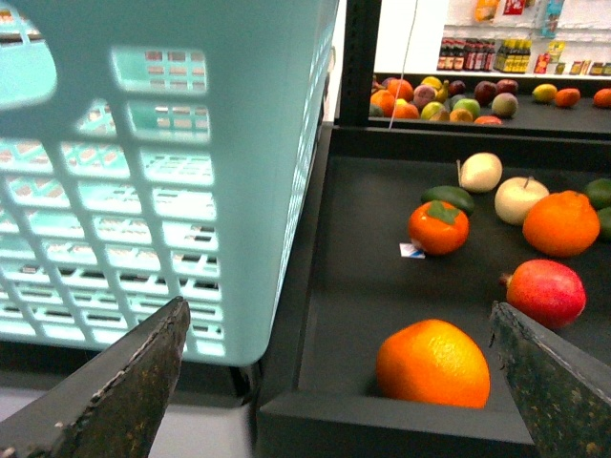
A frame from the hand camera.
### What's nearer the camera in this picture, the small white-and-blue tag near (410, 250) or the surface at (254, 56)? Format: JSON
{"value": "surface at (254, 56)"}

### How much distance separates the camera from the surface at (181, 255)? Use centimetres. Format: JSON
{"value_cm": 18.0}

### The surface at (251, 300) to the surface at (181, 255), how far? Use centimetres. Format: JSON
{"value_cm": 4.0}

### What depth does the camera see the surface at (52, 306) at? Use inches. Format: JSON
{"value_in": 8.1}

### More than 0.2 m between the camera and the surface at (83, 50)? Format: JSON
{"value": false}

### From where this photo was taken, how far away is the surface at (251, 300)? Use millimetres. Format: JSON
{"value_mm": 189}

